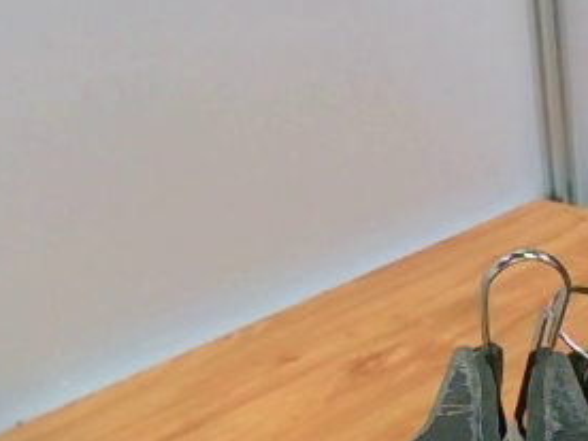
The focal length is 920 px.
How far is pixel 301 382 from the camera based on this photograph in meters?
0.720

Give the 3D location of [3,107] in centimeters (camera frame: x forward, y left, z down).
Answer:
(73.9, 20.3, -8.0)

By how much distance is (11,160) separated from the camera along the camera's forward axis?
747 mm

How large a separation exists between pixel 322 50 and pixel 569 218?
0.313 meters

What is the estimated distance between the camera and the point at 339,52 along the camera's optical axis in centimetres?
88.2

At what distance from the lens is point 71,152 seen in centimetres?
77.0

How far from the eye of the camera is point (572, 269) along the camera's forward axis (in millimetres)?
819

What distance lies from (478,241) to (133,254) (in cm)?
34.0

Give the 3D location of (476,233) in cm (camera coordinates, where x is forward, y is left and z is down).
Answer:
(95.7, -19.0, 1.3)

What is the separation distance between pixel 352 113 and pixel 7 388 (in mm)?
379

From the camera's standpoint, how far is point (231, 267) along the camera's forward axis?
0.857 m

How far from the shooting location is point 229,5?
818 mm

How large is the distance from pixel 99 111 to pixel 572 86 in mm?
525

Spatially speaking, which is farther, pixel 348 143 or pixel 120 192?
pixel 348 143

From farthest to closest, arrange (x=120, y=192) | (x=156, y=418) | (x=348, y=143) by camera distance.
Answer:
(x=348, y=143)
(x=120, y=192)
(x=156, y=418)

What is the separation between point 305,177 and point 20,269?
257 mm

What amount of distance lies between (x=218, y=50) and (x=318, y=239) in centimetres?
20.1

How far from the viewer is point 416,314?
798 millimetres

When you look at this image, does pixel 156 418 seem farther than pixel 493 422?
Yes

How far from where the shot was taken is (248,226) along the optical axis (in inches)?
33.92

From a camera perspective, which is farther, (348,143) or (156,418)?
(348,143)

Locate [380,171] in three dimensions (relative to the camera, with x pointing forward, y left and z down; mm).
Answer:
(928, -87, -49)

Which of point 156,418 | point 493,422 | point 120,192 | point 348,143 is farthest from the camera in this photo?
point 348,143
